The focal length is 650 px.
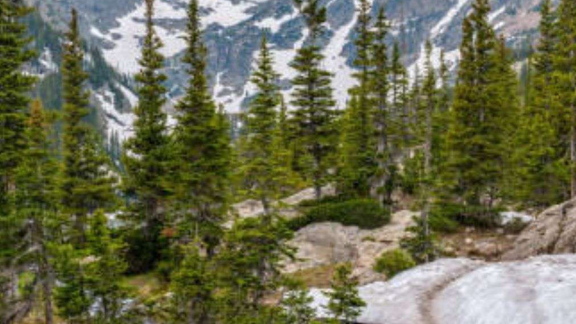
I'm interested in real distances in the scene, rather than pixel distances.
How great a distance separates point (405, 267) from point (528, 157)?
58.4 ft

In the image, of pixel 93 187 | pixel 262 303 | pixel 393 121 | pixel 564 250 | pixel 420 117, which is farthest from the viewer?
pixel 420 117

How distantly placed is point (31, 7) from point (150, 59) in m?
12.4

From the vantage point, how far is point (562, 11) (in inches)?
1622

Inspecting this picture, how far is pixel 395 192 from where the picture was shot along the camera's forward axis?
5428 cm

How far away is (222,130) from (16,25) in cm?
1081

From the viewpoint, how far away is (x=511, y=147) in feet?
167

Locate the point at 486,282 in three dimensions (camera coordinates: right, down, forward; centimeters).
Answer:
(804, 486, 2561)

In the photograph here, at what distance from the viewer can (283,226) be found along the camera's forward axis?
80.9 ft

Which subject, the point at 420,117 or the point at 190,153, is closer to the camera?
the point at 190,153

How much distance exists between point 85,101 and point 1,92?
671 inches

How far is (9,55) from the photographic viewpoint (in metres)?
29.5

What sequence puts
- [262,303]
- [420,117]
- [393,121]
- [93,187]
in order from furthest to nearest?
[420,117]
[393,121]
[93,187]
[262,303]

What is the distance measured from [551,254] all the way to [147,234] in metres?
23.3

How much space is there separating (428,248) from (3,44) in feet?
73.9

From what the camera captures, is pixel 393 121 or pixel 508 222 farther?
pixel 393 121

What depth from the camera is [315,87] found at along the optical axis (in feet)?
161

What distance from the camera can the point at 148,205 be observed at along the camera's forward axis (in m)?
39.8

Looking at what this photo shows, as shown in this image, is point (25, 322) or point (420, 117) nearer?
point (25, 322)

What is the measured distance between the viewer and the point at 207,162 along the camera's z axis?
33.1m

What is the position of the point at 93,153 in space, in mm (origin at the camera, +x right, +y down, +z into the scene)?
(-12983, -547, 44177)

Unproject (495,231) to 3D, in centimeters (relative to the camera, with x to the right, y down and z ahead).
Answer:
(1417, 471, 4315)

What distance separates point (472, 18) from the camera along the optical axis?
157 ft
